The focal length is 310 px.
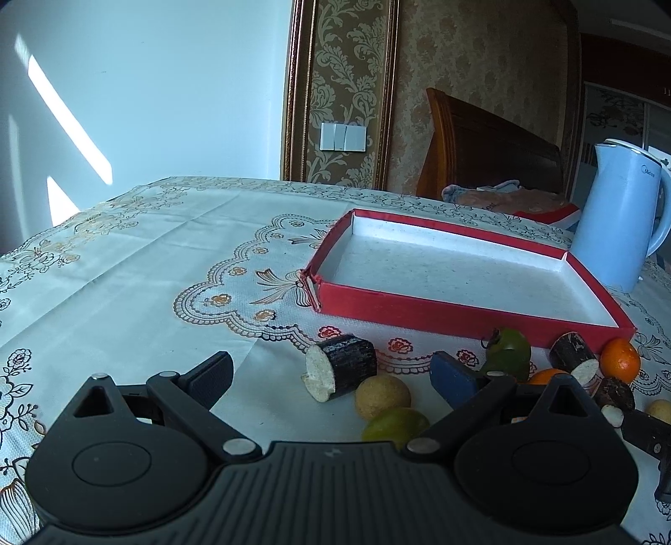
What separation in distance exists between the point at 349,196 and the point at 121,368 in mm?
507

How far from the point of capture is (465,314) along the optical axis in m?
0.22

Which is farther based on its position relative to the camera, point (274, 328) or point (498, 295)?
point (498, 295)

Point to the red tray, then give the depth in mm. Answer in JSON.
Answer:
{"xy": [424, 310], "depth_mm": 222}

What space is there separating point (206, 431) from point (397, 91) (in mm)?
1258

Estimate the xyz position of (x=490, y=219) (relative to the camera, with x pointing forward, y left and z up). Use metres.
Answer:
(0.566, -0.315, 0.118)

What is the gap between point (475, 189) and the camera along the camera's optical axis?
50.67 inches

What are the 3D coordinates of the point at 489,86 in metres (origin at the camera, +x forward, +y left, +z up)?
(1.293, -0.835, 1.029)

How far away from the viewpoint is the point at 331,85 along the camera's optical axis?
33.23 inches

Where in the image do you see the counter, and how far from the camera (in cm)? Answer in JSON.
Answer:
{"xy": [139, 268], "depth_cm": 28.7}

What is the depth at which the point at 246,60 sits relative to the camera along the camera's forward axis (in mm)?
717

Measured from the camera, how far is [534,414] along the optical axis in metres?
0.06

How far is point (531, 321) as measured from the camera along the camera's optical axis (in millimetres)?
206

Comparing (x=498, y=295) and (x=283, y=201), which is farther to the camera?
(x=283, y=201)

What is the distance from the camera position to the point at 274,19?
0.68m

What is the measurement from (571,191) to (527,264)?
11.197 feet

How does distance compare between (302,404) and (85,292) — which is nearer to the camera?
(302,404)

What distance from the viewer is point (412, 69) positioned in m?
1.02

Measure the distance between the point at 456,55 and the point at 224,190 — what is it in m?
1.27
